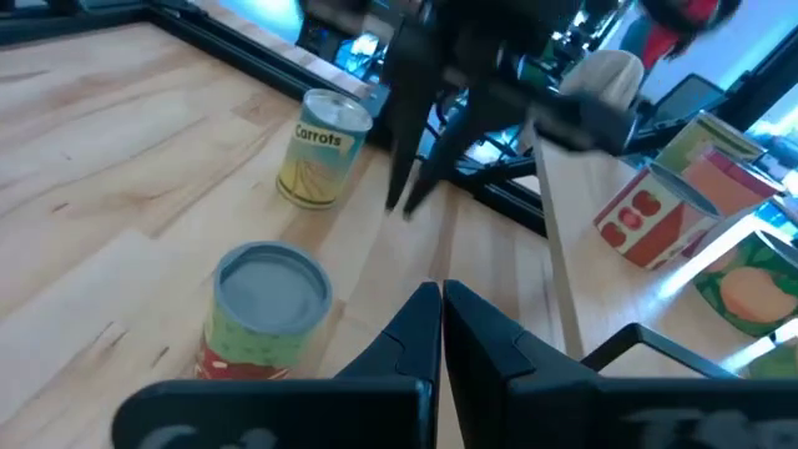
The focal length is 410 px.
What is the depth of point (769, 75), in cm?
45.2
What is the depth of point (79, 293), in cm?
25.3
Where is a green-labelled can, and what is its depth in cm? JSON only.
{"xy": [707, 131], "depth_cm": 37.3}
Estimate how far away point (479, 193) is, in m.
0.588
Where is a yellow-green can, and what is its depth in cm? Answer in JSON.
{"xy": [333, 125], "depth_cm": 35.7}
